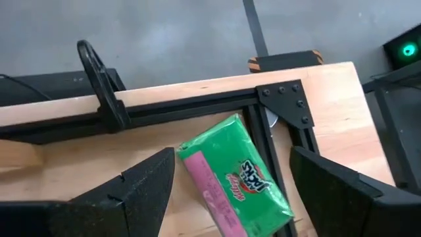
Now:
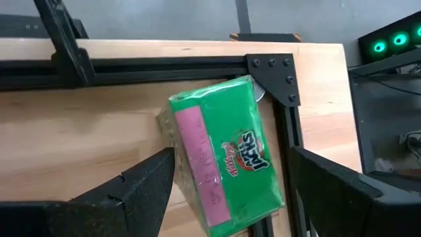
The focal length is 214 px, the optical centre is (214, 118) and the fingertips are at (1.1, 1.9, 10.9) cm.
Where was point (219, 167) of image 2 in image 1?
[227, 196]
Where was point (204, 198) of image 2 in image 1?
[221, 222]
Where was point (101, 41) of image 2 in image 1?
[133, 91]
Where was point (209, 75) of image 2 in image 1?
[225, 108]
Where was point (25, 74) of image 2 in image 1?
[79, 125]
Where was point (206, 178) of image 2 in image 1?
[219, 207]
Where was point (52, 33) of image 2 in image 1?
[98, 92]
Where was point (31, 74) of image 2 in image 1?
[82, 124]
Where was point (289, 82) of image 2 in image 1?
[299, 106]
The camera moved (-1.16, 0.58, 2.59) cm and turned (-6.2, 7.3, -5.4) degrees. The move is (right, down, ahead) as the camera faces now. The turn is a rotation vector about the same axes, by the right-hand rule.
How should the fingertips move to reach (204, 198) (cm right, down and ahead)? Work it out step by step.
Same point in image 1: (221, 222)
Lens distortion: small
With the camera's turn undone = (221, 222) rotated by (6.2, -7.3, 5.4) degrees = (186, 194)
Shift in x = 186 - 204 = -18 px
Pixels from centre = 186 - 214 = -28 px
Depth = (focal length * move right - pixels from centre * move ahead) / shift = (214 * (-1.16) - (-28) * 2.59) / (-18) = (-248.24 - (-72.52)) / (-18) = -175.72 / (-18) = 9.8 cm
Right of the camera = (x - centre x) * depth / focal length = (204 - 214) * 9.8 / 214 = -0.5 cm
Down from the camera = (y - centre y) * depth / focal length = (198 - 118) * 9.8 / 214 = 3.7 cm
Offset = (right, down, depth) - fingertips = (-0.5, 3.7, 9.8) - (1.1, 1.9, 10.9) = (-1.6, 1.8, -1.1) cm
Between the fingers? maybe
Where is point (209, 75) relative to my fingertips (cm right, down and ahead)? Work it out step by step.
Same point in image 1: (225, 108)
Lens distortion: small
With the camera's turn undone = (225, 108) rotated by (6.2, -7.3, 5.4) degrees = (200, 84)
Shift in x = 200 - 209 = -9 px, too small to triangulate
Estimated depth ~ 21.5 cm
Right of the camera = (x - centre x) * depth / focal length = (209 - 214) * 21.5 / 214 = -0.5 cm
Down from the camera = (y - centre y) * depth / focal length = (75 - 118) * 21.5 / 214 = -4.3 cm
Offset = (right, down, depth) - fingertips = (-0.5, -4.3, 21.5) - (1.1, 1.9, 10.9) = (-1.6, -6.2, 10.6) cm
Between the fingers? no
